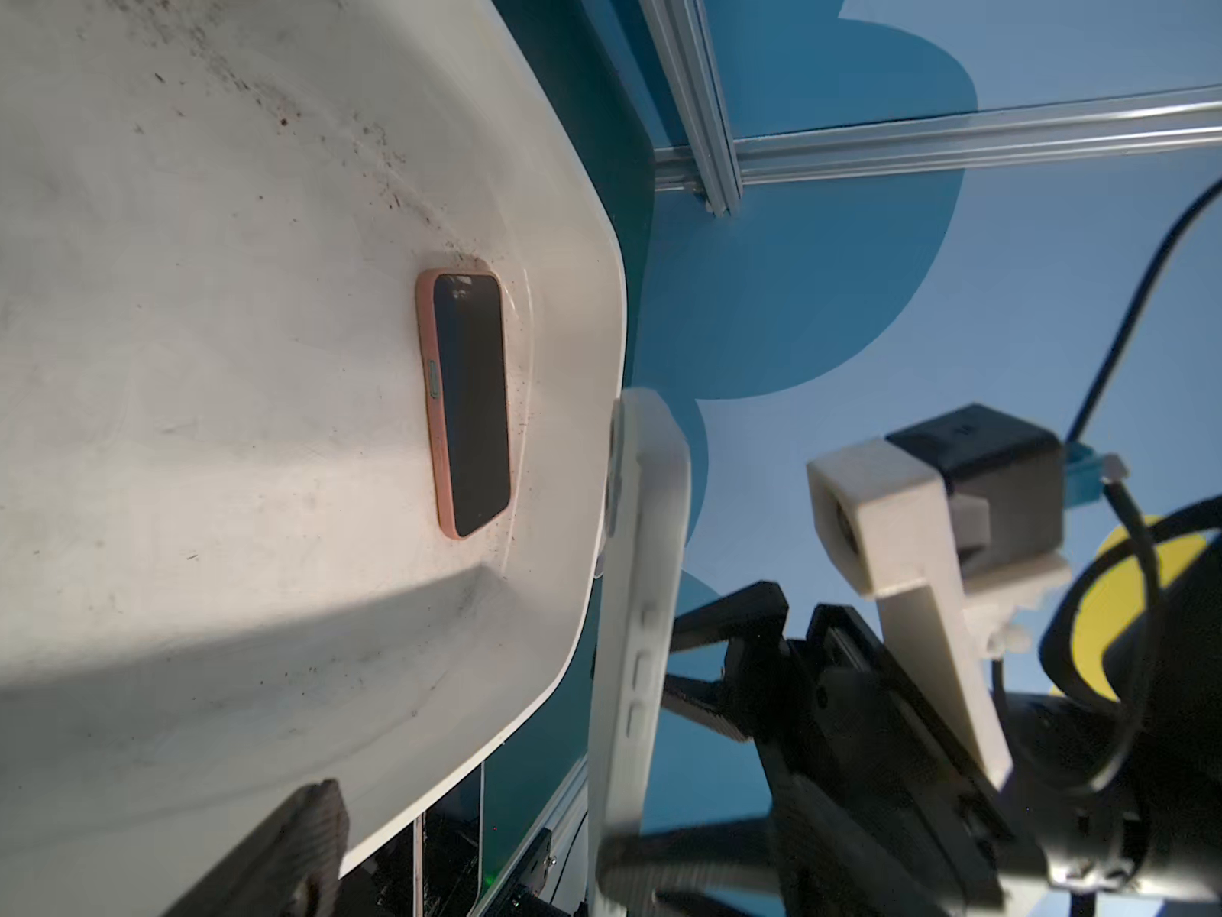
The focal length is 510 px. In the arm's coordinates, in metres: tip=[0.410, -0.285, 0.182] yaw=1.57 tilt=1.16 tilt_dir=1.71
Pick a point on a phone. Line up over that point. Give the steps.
Phone: pixel (460, 300)
Where the gripper would land: (78, 599)
Offset right in the picture ≈ 0.189 m
Offset up in the picture ≈ 0.080 m
Picture right, in the arm's axes = (cos(yaw), sin(yaw)) = (cos(1.57), sin(1.57)) = (0.001, 1.000)
Picture up, in the arm's axes = (-sin(yaw), cos(yaw)) = (-1.000, 0.001)
Move = offset right × picture right + offset up × picture up = 0.189 × (0.001, 1.000) + 0.080 × (-1.000, 0.001) = (-0.080, 0.189) m
Target = tip + move = (0.410, -0.285) + (-0.080, 0.189) = (0.330, -0.096) m
Length of the move = √((-0.080)² + 0.189²) = 0.205 m
Lined up before moving (within 0.02 m)? 0.205 ≥ 0.02, so no
